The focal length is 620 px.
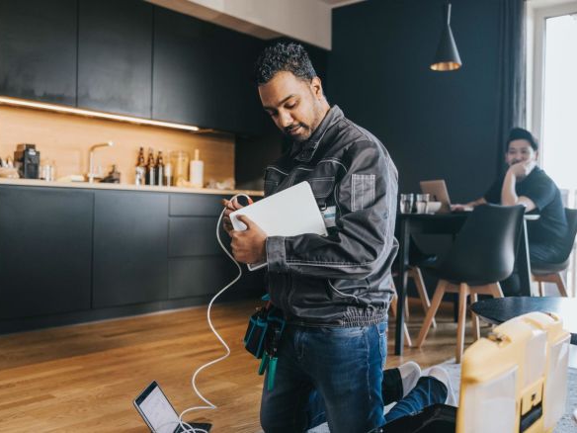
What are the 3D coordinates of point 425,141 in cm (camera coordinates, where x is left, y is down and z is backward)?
(-108, -59, -490)

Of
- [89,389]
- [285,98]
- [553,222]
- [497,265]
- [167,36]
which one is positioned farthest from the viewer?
[167,36]

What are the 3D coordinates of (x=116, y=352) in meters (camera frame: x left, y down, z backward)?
(0.86, 0.68, -3.08)

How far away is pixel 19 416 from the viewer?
2.13 metres

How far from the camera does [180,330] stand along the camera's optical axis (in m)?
3.63

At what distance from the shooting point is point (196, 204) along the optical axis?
437 centimetres

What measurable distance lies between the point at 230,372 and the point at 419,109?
9.74ft

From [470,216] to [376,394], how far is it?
189 cm

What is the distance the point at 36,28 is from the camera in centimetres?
362

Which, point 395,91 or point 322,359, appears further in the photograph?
point 395,91

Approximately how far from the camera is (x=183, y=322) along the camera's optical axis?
387 cm

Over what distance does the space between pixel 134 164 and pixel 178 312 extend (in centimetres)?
127

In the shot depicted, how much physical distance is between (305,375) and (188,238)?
114 inches

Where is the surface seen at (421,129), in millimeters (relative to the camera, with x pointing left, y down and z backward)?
(-1054, -693, -4915)

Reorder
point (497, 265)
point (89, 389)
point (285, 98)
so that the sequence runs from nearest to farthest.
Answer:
point (285, 98) → point (89, 389) → point (497, 265)

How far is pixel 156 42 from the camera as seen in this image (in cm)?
434

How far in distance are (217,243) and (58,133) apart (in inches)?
52.8

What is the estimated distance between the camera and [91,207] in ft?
12.3

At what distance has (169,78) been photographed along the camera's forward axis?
4431mm

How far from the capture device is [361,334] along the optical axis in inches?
56.1

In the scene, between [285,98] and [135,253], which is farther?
[135,253]

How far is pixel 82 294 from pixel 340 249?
109 inches

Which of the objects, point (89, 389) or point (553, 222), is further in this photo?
point (553, 222)
